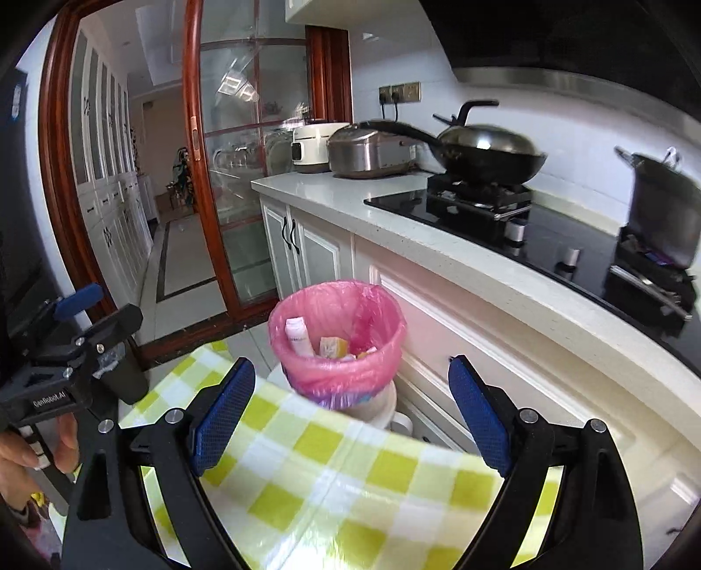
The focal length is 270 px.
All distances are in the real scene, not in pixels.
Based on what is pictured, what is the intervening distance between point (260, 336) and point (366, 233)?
112.7 cm

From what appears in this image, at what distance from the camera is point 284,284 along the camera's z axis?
1.266m

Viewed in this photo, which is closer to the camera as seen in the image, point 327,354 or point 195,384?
point 195,384

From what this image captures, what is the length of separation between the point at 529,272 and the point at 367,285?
315 millimetres

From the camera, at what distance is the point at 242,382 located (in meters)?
0.104

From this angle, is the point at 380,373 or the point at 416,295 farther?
the point at 416,295

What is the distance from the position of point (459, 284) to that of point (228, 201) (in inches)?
49.77

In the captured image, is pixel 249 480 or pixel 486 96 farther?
pixel 486 96

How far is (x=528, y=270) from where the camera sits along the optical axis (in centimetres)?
31.7

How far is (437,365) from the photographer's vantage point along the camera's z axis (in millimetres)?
510

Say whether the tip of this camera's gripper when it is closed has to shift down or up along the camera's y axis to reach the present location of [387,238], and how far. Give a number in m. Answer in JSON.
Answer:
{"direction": "up", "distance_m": 0.126}

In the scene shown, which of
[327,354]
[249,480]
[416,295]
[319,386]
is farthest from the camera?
[327,354]

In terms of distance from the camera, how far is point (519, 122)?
2.030 feet

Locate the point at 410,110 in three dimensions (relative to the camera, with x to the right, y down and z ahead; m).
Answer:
(0.247, -0.765, 0.951)

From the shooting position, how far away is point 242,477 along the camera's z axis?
28.5 centimetres

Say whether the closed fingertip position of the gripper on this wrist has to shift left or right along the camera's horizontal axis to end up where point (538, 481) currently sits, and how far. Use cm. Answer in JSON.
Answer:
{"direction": "right", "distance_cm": 5.1}

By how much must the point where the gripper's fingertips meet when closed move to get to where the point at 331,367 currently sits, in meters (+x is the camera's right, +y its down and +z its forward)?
(-0.031, 0.075, 0.249)

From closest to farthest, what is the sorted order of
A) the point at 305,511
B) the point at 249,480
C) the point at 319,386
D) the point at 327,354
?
the point at 305,511 < the point at 249,480 < the point at 319,386 < the point at 327,354

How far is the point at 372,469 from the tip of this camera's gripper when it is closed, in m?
0.266

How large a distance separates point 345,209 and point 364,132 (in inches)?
16.68

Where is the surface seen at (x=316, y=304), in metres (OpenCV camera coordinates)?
(-0.075, 0.031, 0.573)

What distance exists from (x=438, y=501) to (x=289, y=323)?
39.9cm

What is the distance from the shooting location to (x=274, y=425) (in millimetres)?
363

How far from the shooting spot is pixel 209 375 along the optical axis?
0.443 meters

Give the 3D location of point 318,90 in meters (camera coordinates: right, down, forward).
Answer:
(-0.184, -1.078, 1.164)

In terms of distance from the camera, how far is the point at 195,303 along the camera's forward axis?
1.734 m

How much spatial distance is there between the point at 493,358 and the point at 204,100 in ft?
4.851
